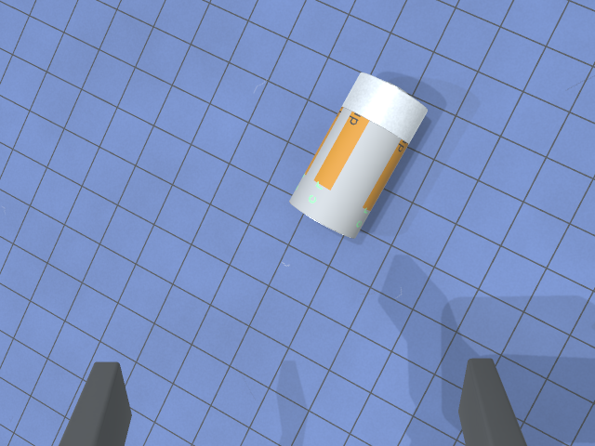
Q: Would you say the battery near x=358, y=154 sits under 300 mm away from the camera? Return a boolean.
A: true
Q: Measure the straight-line distance from the spot at x=510, y=289 to the battery near x=358, y=154. Give it in millimeters. Number only.
A: 71
Q: What is the distance between the spot at x=26, y=85 and the spot at x=352, y=432, measured point to point? Give it in millimeters. Number only.
A: 184
